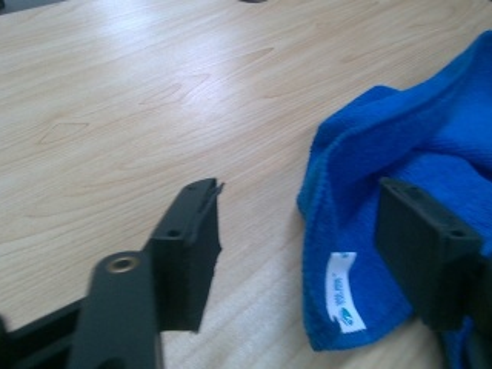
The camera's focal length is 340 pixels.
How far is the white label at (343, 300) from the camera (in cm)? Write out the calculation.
Actual size: about 3.6 cm
Endpoints: (337, 252), (348, 333)
Size in the image = sqrt((348 - 337)^2 + (333 - 252)^2) = 82 px
Depth = focal length * actual size / size in the image = 340 * 3.6 / 82 = 14.9 cm
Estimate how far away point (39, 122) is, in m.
0.219
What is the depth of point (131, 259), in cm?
7.1
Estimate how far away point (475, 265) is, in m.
0.070
